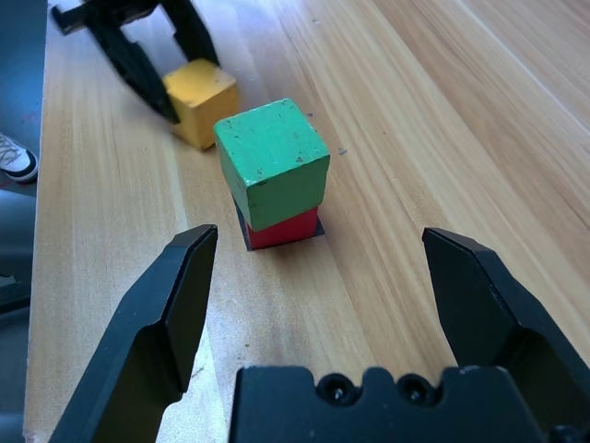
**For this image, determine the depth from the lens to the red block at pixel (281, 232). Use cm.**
20.9 cm.

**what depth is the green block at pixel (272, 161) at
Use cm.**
15.4 cm.

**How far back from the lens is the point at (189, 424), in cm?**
17.1 cm.

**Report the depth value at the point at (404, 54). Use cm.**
32.2 cm.

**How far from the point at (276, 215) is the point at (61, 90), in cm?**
23.1 cm.

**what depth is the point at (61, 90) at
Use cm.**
28.7 cm.

